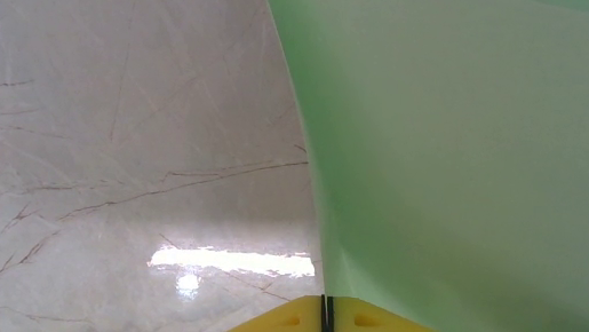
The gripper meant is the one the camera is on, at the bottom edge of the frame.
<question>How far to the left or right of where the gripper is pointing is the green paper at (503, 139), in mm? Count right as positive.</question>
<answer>45</answer>
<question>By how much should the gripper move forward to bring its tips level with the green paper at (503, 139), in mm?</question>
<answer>36</answer>
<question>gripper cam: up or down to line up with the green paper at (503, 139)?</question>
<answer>up</answer>
